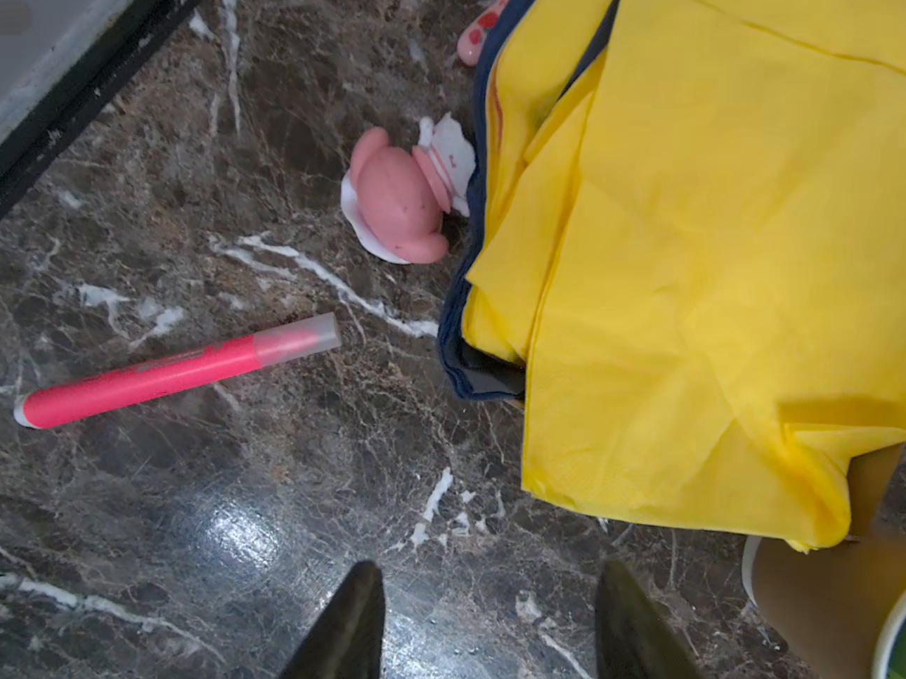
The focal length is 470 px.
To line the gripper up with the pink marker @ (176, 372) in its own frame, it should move 13.6 cm left and 2.3 cm down.
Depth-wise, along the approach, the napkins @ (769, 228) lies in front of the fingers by 13.8 cm.
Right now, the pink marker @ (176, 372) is 17.8 cm from the gripper tips.
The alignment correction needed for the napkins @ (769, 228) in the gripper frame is 12.2 cm right and 2.9 cm up.
